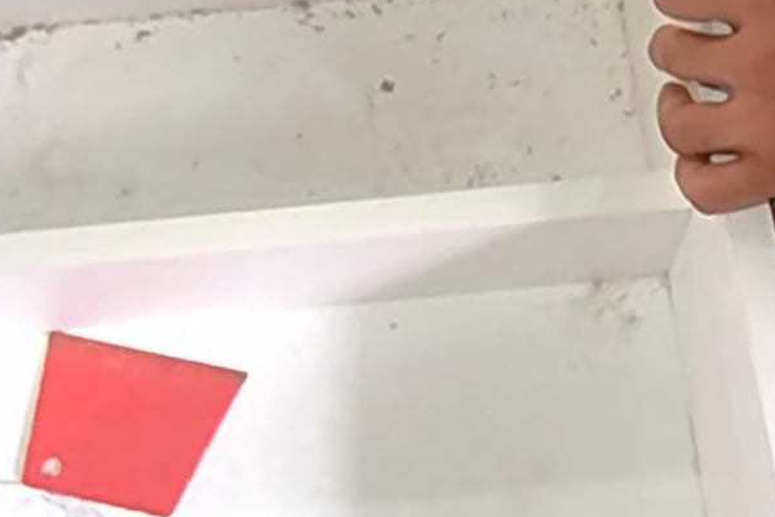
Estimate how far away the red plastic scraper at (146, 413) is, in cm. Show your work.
Edges: (43, 355), (237, 397)
Physical size: about 10.7 cm
Apparent size = sqrt((237 - 43)^2 + (397 - 355)^2) = 198 px
Focal length: about 1030 px
Depth = focal length * physical size / apparent size = 1030 * 10.7 / 198 = 55.7 cm
